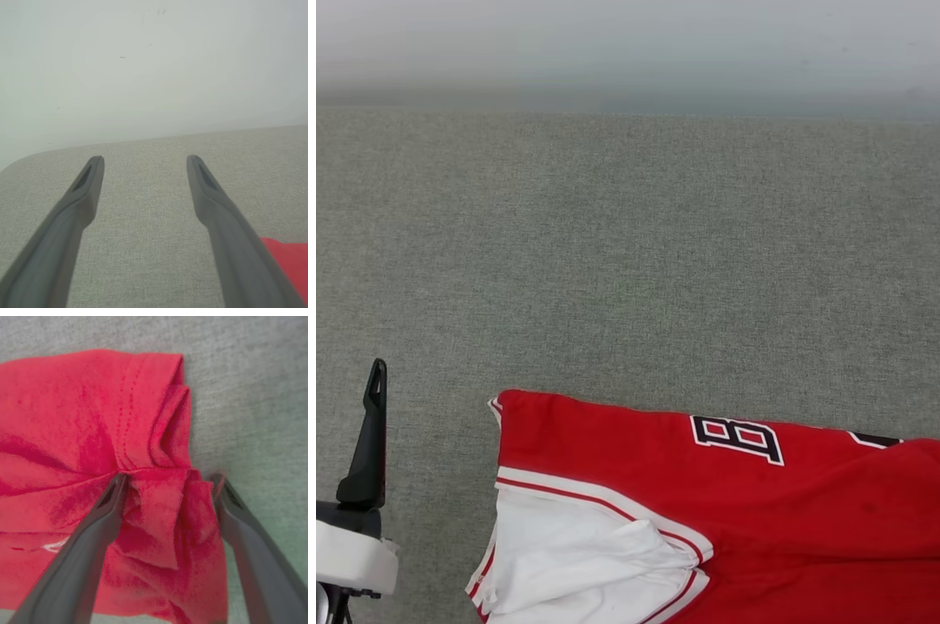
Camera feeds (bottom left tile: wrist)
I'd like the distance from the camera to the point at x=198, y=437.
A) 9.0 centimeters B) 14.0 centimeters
A
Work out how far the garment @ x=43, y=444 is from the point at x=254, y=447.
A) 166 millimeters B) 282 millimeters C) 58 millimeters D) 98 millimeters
D
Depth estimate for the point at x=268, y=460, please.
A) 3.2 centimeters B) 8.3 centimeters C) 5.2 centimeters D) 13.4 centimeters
B
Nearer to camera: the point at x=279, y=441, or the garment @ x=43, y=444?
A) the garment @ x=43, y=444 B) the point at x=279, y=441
B
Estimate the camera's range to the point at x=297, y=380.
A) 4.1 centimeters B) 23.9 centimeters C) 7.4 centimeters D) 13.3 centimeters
C
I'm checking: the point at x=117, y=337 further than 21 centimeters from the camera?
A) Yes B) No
B
